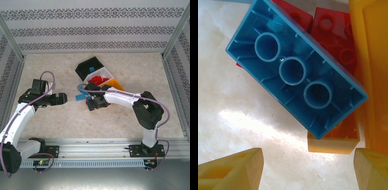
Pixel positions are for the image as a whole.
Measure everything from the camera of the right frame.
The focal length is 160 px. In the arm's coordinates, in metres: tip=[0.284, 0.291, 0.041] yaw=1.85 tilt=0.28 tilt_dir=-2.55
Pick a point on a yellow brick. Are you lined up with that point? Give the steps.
Yellow brick: at (334, 140)
Spot straight below the gripper: (310, 147)
Error right in the image ≈ 0.015 m
Error up in the image ≈ 0.008 m
Image right, in the arm's axes = (cos(yaw), sin(yaw)) = (cos(1.85), sin(1.85)) = (-0.276, 0.961)
Image up, in the arm's axes = (-sin(yaw), cos(yaw)) = (-0.961, -0.276)
Move = error right · image right + error up · image up = 0.015 · (-0.276, 0.961) + 0.008 · (-0.961, -0.276) = (-0.012, 0.012) m
Target = tip + move = (0.284, 0.291) + (-0.012, 0.012) = (0.272, 0.303) m
Distance to move = √((-0.012)² + 0.012²) = 0.017 m
Lined up (within 0.02 m)? 0.017 < 0.02, so yes
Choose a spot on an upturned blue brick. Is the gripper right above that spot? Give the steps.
Upturned blue brick: at (296, 75)
Spot straight below the gripper: (310, 147)
Error right in the image ≈ -0.006 m
Error up in the image ≈ 0.048 m
Image right, in the arm's axes = (cos(yaw), sin(yaw)) = (cos(1.85), sin(1.85)) = (-0.276, 0.961)
Image up, in the arm's axes = (-sin(yaw), cos(yaw)) = (-0.961, -0.276)
Move = error right · image right + error up · image up = -0.006 · (-0.276, 0.961) + 0.048 · (-0.961, -0.276) = (-0.044, -0.019) m
Target = tip + move = (0.284, 0.291) + (-0.044, -0.019) = (0.240, 0.272) m
Distance to move = √((-0.044)² + (-0.019)²) = 0.048 m
Lined up (within 0.02 m)? 0.048 ≥ 0.02, so no
